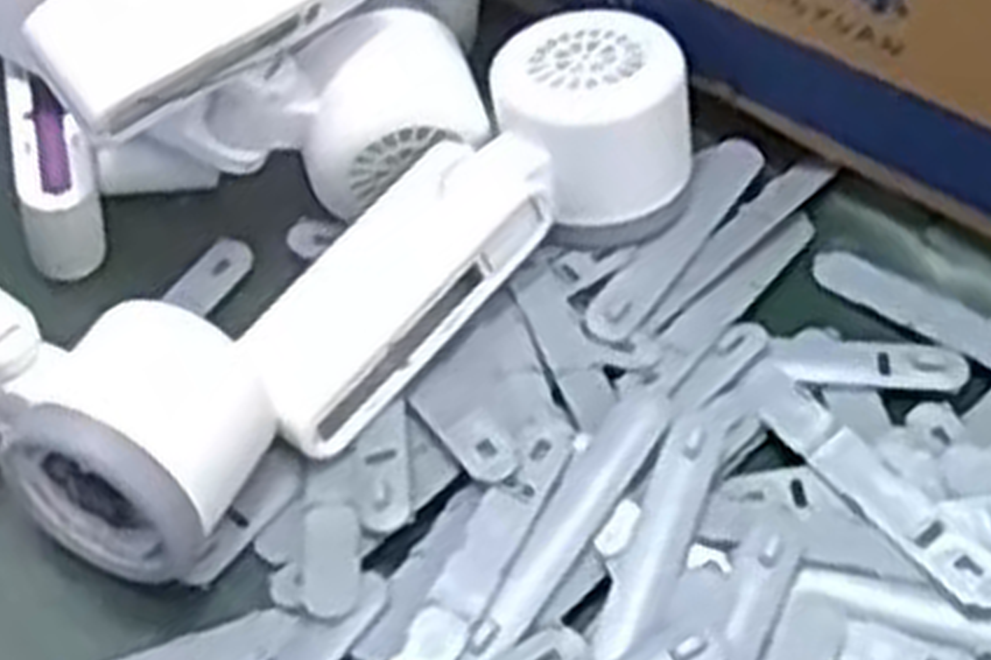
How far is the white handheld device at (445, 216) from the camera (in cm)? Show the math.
Opposite edges: (255, 370), (683, 56)
Actual size: about 15.7 cm
Size in pixels = sqrt((683 - 255)^2 + (370 - 56)^2) = 531 px
Focal length: about 1670 px
Depth = focal length * actual size / size in pixels = 1670 * 15.7 / 531 = 49.4 cm
